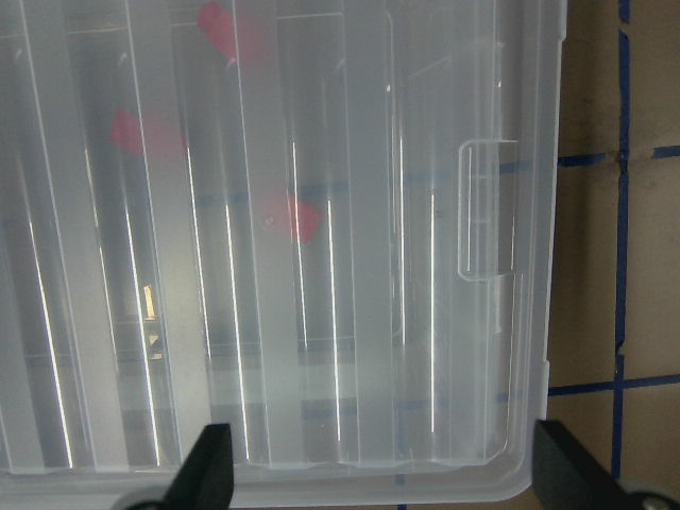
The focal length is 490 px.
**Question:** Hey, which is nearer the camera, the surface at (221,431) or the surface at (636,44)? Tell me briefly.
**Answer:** The surface at (221,431) is nearer.

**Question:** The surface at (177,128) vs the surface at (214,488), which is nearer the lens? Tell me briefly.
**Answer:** The closer one is the surface at (214,488).

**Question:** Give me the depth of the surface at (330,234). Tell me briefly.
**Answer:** About 0.319 m.

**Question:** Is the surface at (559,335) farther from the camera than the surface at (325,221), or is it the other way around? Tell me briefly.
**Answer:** The surface at (559,335) is farther.

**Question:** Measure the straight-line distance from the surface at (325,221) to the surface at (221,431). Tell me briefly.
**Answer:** 0.194 m or so.

